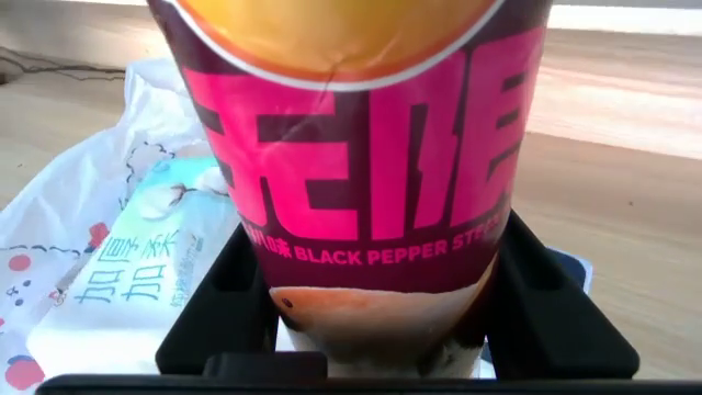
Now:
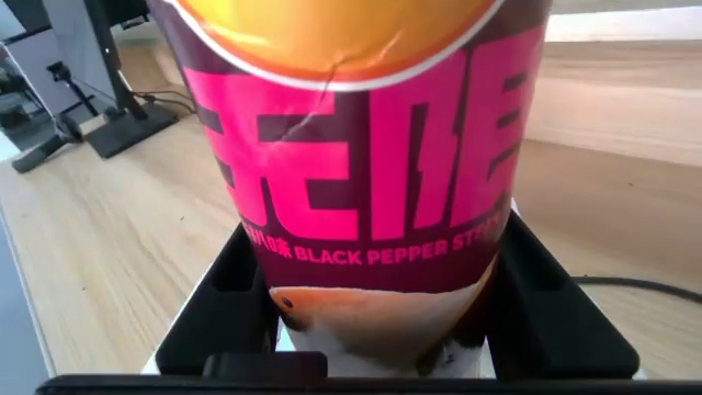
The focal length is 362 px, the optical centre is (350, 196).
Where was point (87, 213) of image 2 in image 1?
out of view
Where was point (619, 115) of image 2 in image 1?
hidden
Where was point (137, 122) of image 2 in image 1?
out of view
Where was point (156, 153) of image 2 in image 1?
out of view
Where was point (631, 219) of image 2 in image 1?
hidden
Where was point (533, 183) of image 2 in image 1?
hidden
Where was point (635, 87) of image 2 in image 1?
hidden
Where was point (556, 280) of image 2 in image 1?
on the gripper
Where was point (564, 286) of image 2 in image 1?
on the gripper
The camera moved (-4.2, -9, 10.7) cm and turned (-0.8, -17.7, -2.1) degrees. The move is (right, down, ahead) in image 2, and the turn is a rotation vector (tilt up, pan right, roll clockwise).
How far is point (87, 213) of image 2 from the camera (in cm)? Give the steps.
Match in image 1: out of view, so can't triangulate
Estimated depth ≈ 58.2 cm
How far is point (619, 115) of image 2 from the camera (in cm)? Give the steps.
Match in image 1: hidden, so can't triangulate
Estimated depth ≈ 34.7 cm
